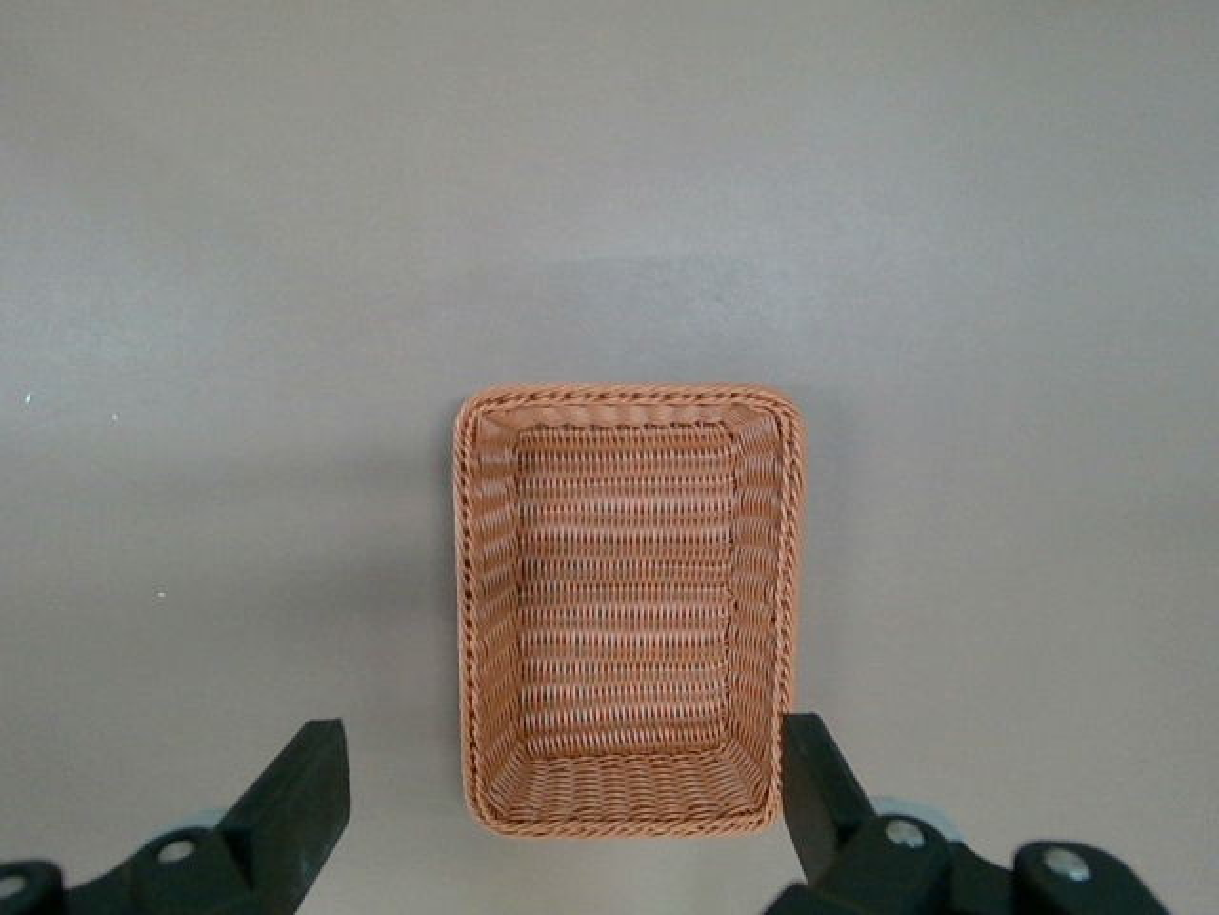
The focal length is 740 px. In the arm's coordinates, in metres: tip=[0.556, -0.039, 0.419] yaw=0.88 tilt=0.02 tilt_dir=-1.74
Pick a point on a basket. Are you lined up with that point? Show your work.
Basket: at (629, 515)
Where the gripper would land: (604, 470)
Error right in the picture ≈ 0.019 m
Error up in the picture ≈ -0.037 m
Picture right, in the arm's axes = (cos(yaw), sin(yaw)) = (cos(0.88), sin(0.88)) = (0.637, 0.771)
Picture up, in the arm's axes = (-sin(yaw), cos(yaw)) = (-0.771, 0.637)
Move = error right · picture right + error up · picture up = 0.019 · (0.637, 0.771) + (-0.037) · (-0.771, 0.637) = (0.041, -0.009) m
Target = tip + move = (0.556, -0.039) + (0.041, -0.009) = (0.597, -0.048) m
Length of the move = √(0.041² + (-0.009)²) = 0.042 m
Lined up (within 0.02 m)? 0.042 ≥ 0.02, so no
